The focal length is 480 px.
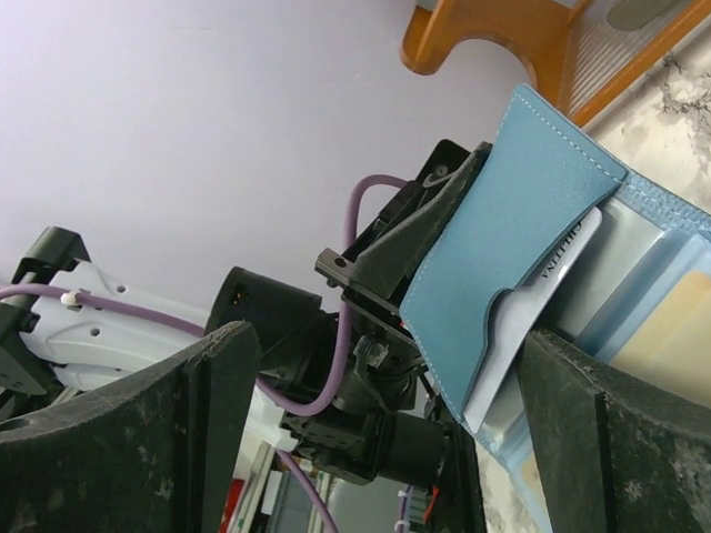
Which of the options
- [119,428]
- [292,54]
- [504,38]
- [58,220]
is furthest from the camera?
[58,220]

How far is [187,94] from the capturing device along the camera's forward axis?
602 millimetres

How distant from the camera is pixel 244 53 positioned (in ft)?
1.872

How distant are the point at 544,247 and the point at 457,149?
19.8 centimetres

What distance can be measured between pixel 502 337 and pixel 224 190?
573 mm

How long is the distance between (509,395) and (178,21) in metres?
0.580

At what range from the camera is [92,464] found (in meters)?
0.075

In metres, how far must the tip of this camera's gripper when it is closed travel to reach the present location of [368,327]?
0.109

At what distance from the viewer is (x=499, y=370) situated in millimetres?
142

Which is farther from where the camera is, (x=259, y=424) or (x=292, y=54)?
(x=292, y=54)

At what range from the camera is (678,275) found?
0.099 meters

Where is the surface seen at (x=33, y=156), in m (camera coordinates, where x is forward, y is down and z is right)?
(0.665, -0.144, -0.417)

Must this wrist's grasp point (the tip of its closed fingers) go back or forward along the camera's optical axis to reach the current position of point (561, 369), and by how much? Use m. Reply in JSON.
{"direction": "back", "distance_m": 0.049}

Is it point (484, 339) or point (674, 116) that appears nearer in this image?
point (484, 339)

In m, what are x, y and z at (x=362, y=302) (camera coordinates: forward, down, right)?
(0.221, 0.016, 0.004)

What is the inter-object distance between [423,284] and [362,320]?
78 mm

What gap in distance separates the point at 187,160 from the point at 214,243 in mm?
121

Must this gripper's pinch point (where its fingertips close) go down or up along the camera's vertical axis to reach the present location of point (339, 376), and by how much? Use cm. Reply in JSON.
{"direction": "down", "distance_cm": 4.4}

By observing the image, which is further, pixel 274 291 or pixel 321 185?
pixel 321 185

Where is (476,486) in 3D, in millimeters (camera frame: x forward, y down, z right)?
(384, 180, 99)

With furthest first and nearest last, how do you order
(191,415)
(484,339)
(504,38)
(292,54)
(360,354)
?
1. (292,54)
2. (504,38)
3. (360,354)
4. (484,339)
5. (191,415)

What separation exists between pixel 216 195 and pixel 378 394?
461mm

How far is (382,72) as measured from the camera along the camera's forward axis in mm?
560

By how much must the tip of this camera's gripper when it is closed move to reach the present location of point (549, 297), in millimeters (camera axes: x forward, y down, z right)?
(-26, -12, 42)

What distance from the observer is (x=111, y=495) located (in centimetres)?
7.9

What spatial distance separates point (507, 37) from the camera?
0.456 metres

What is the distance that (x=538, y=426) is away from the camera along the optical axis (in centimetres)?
11.9
